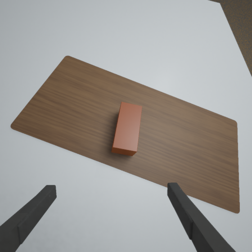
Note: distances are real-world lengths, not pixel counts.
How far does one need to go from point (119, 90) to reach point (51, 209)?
31.0 centimetres

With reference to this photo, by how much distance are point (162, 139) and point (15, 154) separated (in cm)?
32.5

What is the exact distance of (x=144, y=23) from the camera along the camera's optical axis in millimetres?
530

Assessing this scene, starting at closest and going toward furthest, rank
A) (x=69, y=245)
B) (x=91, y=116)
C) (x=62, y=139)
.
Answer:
1. (x=69, y=245)
2. (x=62, y=139)
3. (x=91, y=116)

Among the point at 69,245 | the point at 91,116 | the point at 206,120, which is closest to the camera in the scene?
the point at 69,245

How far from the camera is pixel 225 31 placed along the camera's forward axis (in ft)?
2.000

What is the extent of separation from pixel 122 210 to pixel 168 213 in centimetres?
9.7

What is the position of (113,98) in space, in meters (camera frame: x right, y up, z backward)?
(-0.035, 0.075, -0.371)

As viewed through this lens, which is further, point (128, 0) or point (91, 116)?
point (128, 0)

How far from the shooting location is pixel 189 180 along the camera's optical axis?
318 millimetres

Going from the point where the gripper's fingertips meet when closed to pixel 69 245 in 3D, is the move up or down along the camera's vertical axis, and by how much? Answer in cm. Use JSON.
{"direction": "down", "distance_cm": 15.6}

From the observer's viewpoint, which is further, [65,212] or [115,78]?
[115,78]

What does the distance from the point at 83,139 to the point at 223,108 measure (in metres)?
0.422

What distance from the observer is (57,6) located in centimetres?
48.4

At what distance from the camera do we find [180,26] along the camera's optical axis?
0.564 meters

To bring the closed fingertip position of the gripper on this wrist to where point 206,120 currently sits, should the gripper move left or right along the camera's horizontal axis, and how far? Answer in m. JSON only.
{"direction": "right", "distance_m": 0.241}

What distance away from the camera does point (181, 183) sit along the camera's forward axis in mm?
312

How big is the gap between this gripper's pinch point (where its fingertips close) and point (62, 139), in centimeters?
23.5

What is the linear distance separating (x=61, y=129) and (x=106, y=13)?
0.481 metres

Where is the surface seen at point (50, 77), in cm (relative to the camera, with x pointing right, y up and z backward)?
(-20.0, 12.8, -36.3)

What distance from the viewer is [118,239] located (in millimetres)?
254

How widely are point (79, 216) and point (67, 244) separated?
0.044m

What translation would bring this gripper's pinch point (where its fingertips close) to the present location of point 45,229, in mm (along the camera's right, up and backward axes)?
(-130, -130, -130)

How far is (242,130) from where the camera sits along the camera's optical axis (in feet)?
1.328

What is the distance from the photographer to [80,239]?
0.805 ft

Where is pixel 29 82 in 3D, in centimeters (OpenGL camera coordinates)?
(-24.6, 11.2, -35.0)

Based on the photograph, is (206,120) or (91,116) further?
(206,120)
